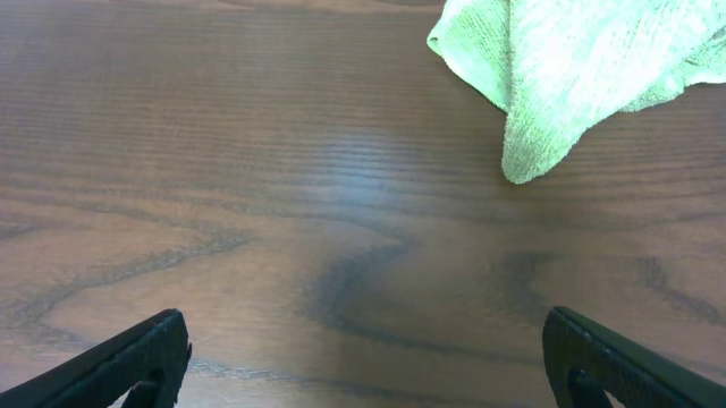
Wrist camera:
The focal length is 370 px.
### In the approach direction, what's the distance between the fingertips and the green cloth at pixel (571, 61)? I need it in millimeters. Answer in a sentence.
For the fingertips to be even with the green cloth at pixel (571, 61), the arm must advance 128 millimeters.

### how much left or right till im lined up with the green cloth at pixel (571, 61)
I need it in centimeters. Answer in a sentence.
Lining my fingers up with the green cloth at pixel (571, 61) takes a sideways move of 10.7 centimeters to the right.

